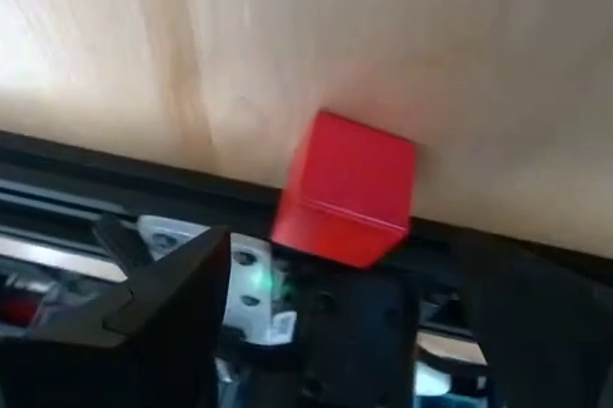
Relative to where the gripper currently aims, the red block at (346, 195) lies 1 mm to the right and 13 mm up.
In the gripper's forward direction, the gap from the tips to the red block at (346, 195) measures 6 mm.
